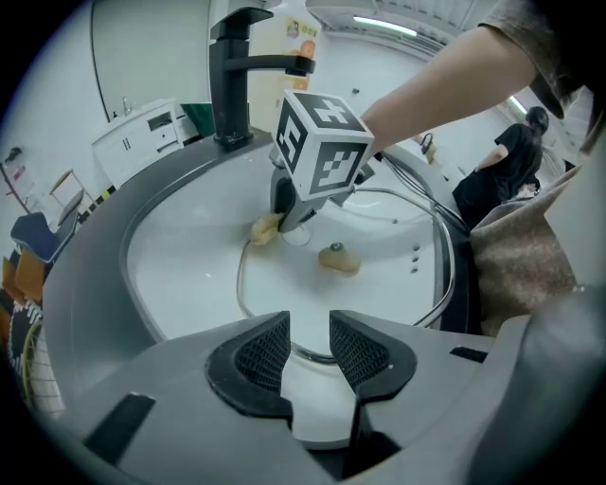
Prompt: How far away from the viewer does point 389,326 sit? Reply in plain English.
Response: About 0.072 meters from the camera.

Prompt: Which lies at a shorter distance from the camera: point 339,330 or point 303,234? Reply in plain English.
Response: Point 339,330, I think.

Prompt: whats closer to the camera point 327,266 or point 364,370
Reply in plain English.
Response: I'd say point 364,370.

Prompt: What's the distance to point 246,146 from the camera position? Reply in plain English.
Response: Its depth is about 0.184 meters.

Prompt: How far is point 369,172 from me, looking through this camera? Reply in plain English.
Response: Estimated at 0.193 meters.

